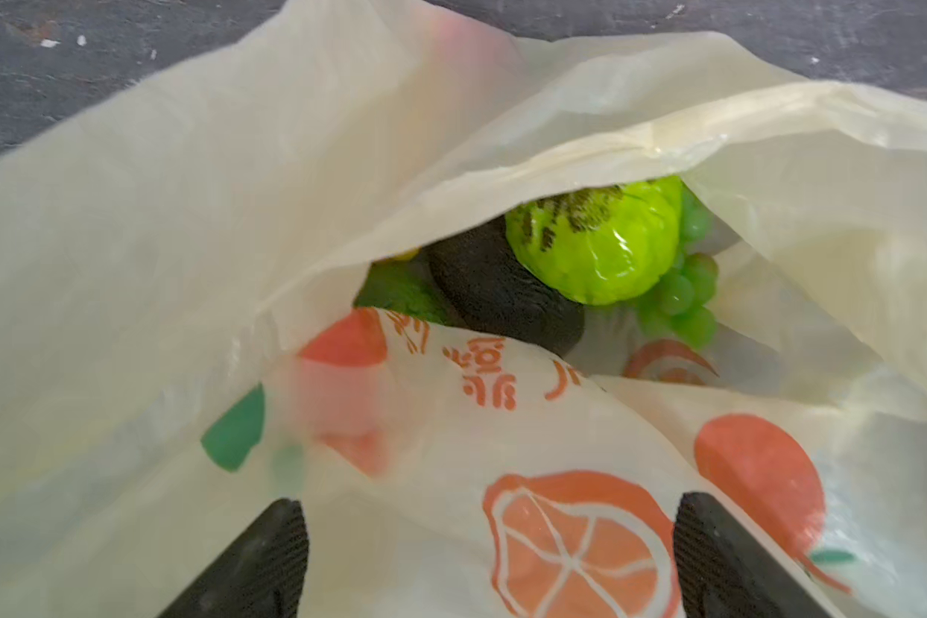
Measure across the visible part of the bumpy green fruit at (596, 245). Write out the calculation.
True span ≈ 6.4 cm
Edges: (517, 257), (680, 234)
Span in the image = √((680 − 517)² + (257 − 234)²) = 165 px
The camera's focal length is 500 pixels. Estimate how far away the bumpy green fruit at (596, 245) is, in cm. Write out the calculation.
Depth = focal length × true span ÷ span in the image = 500 × 6.4 ÷ 165 = 19.4 cm
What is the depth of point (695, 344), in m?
0.249
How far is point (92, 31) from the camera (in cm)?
26.0
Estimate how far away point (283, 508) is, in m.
0.086
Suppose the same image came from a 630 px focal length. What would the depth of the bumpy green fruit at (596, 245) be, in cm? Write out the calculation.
Depth = focal length × true span ÷ span in the image = 630 × 6.4 ÷ 165 = 24.4 cm
